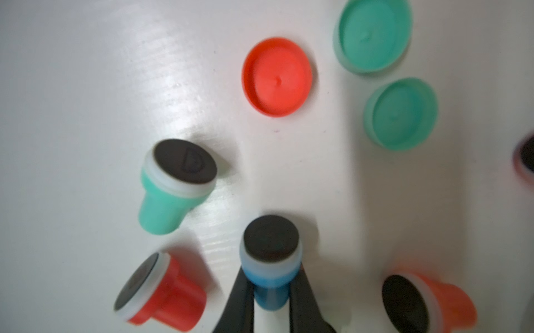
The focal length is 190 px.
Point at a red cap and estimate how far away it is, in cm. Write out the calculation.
Pixel: (277, 68)
Edge pixels: (243, 87), (310, 67)
Span in pixels = sqrt((310 - 243)^2 + (87 - 67)^2) = 70 px
Real span: about 2.7 cm
Depth = focal length * real span / span in pixels = 190 * 2.7 / 70 = 7.3 cm
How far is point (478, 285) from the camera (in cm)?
10.2
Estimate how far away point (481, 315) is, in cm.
10.7
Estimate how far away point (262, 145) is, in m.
0.083
